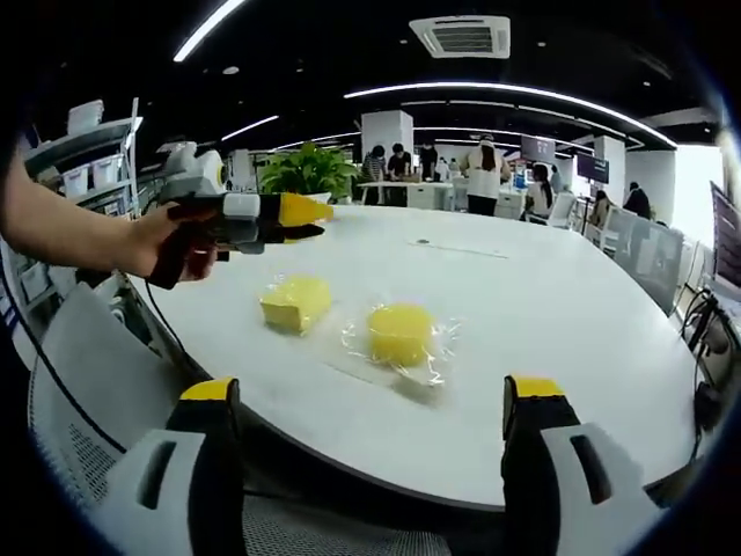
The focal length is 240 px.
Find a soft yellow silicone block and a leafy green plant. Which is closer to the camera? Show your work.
Soft yellow silicone block: pixel (400, 329), depth ≈ 26.2 cm
Leafy green plant: pixel (309, 170), depth ≈ 75.0 cm
Compare the depths: 26.2 < 75.0
Closer: soft yellow silicone block
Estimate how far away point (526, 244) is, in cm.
66.0
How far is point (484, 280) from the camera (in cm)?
44.6
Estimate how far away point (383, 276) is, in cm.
48.2
